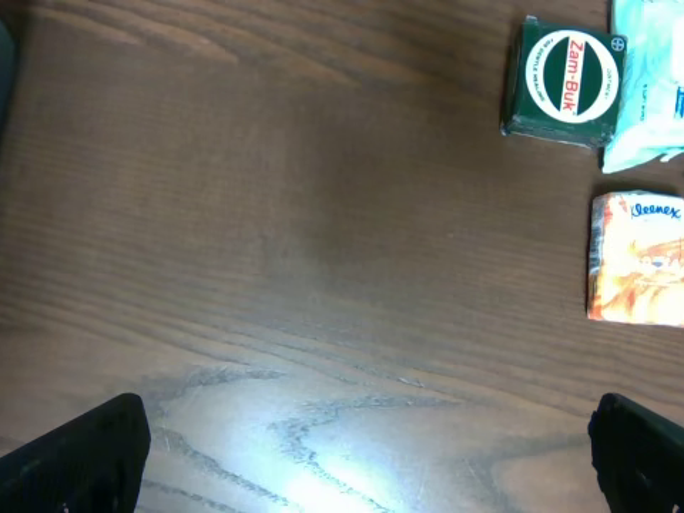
Suppose the picture is rotated 270 degrees counterclockwise. Is the green tin near [563, 90] then in the top or bottom half?
Answer:
Bottom.
Taking leftward in the camera view as positive, is the sideways position of the teal packet near [677, 118] minus that of the gripper negative or positive?
Answer:
Negative.
